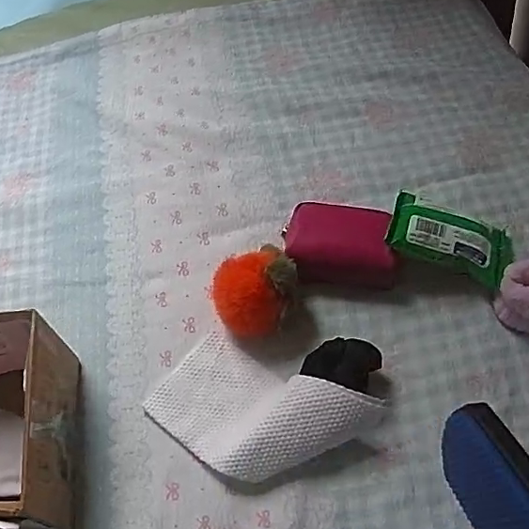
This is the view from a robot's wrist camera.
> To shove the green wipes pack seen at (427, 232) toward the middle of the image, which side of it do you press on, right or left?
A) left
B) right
B) right
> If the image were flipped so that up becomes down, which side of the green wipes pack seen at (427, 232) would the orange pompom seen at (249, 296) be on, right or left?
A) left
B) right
A) left
